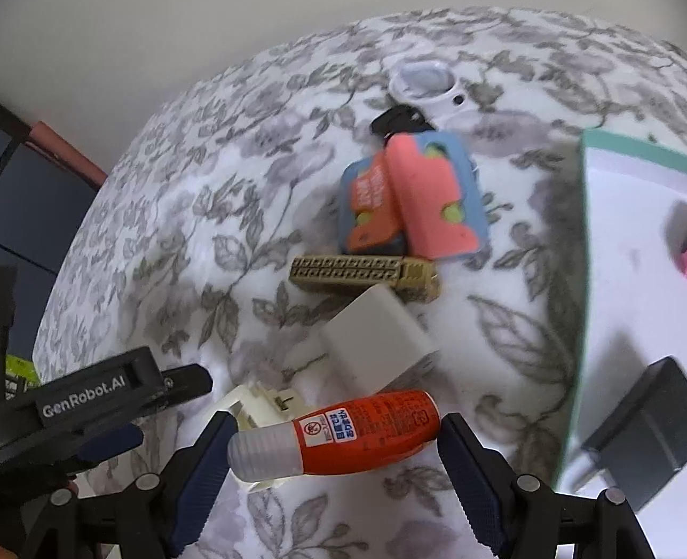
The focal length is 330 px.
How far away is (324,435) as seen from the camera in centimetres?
9.5

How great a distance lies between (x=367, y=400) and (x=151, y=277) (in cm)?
28.1

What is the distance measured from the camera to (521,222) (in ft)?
0.53

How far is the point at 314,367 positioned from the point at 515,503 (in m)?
0.13

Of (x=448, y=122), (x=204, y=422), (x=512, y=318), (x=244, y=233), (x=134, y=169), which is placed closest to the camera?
(x=512, y=318)

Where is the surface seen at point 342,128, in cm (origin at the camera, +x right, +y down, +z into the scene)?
(0.0, -13.1, 26.2)

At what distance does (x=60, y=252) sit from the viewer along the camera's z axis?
1077 mm

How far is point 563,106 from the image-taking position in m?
0.18

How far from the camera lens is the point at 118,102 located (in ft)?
2.41

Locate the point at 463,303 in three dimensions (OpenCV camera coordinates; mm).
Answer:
(61, 11, 158)

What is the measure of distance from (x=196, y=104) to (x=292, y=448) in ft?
2.03

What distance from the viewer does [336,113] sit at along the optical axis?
27.5 centimetres

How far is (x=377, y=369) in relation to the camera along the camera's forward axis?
5.31 inches

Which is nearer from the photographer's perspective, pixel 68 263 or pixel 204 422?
pixel 204 422

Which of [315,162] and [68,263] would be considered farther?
[68,263]

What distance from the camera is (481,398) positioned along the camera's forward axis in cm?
13.4

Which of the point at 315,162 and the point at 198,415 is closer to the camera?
the point at 198,415

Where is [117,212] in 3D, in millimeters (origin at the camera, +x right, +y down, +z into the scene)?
(-370, -126, 445)

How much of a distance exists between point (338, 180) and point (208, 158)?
8.22 inches

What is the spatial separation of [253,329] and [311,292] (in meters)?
0.05

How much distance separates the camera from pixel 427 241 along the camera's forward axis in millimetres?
154

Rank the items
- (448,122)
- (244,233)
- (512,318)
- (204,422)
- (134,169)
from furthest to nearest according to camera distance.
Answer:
1. (134,169)
2. (244,233)
3. (448,122)
4. (204,422)
5. (512,318)

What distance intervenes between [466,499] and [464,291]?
107 millimetres
